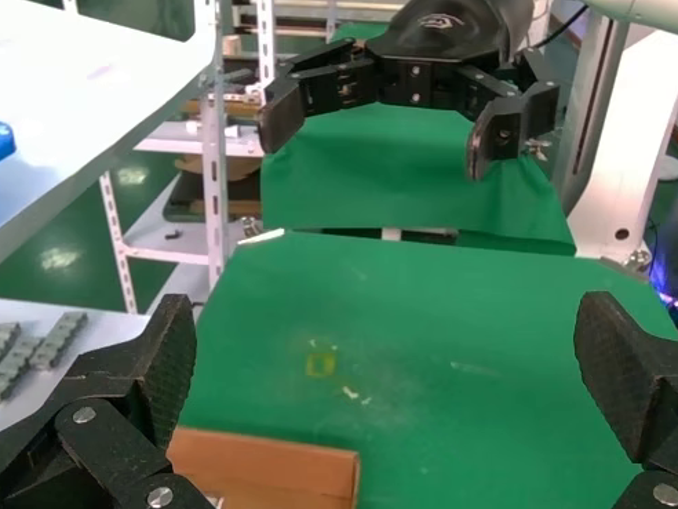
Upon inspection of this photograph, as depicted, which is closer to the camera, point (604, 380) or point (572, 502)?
point (604, 380)

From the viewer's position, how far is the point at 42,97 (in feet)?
1.822

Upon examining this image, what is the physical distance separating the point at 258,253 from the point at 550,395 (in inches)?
17.51

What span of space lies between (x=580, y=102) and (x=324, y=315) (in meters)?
1.406

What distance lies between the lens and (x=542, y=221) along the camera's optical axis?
4.410 feet

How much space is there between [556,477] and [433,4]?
43.9 centimetres

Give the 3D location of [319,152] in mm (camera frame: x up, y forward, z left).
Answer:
(231, 1375, 45)

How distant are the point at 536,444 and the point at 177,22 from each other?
3.631 meters

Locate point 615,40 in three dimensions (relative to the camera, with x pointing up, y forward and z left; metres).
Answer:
(0.594, 1.672, -0.769)

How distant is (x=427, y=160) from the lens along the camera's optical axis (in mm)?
1362

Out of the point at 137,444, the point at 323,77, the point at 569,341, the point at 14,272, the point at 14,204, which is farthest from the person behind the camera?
the point at 14,272

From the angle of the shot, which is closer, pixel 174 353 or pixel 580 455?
pixel 174 353

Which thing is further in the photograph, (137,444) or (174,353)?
(174,353)

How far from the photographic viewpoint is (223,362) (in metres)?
0.681

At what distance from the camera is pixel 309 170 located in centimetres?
139.3

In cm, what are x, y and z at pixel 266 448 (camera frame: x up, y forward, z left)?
(-17.0, 51.8, 6.3)

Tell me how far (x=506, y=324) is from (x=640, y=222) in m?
1.394

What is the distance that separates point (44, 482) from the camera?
9.6cm

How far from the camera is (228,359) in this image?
2.246 feet

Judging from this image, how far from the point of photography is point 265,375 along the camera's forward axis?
66.3 centimetres

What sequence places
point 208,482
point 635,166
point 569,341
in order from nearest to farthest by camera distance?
point 208,482 < point 569,341 < point 635,166

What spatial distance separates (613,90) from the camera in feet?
5.703

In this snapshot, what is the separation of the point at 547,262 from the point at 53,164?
0.687 m
